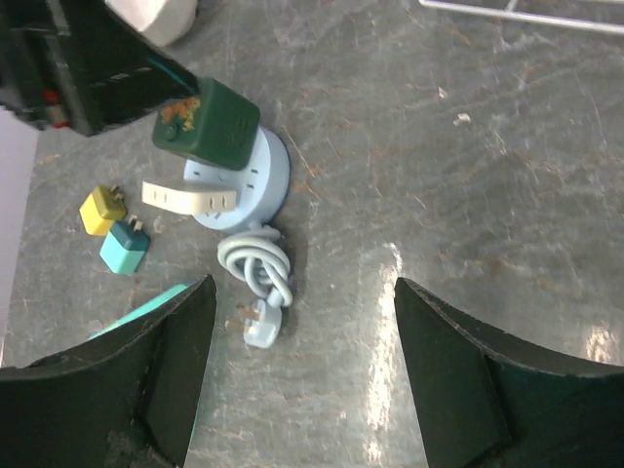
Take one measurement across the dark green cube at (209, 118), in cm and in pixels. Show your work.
Actual span ≈ 5.8 cm
Edges: (195, 160), (222, 84)
Span in the image = √((222 - 195)² + (160 - 84)²) = 81 px
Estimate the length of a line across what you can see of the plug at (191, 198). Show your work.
Actual span ≈ 7.2 cm
Edges: (142, 198), (236, 198)
Span in the image = 236 - 142 = 94 px
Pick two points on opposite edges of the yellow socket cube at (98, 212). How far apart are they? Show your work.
Actual span ≈ 5.4 cm
Edges: (84, 227), (118, 193)
Span in the image = √((118 - 84)² + (227 - 193)²) = 48 px
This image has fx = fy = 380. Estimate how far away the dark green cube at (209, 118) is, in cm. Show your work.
Depth = focal length × actual span / span in the image = 380 × 5.8 / 81 = 27.2 cm
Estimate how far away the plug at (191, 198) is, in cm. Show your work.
Depth = focal length × actual span / span in the image = 380 × 7.2 / 94 = 29.1 cm
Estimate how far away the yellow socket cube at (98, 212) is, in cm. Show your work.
Depth = focal length × actual span / span in the image = 380 × 5.4 / 48 = 42.8 cm
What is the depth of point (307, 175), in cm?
32.2
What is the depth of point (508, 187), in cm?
24.6
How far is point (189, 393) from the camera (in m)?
0.12
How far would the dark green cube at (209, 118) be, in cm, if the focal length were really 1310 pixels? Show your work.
Depth = focal length × actual span / span in the image = 1310 × 5.8 / 81 = 93.8 cm
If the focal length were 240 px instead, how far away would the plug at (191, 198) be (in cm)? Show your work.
Depth = focal length × actual span / span in the image = 240 × 7.2 / 94 = 18.4 cm
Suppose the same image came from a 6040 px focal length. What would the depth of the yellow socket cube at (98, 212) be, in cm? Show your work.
Depth = focal length × actual span / span in the image = 6040 × 5.4 / 48 = 679.5 cm
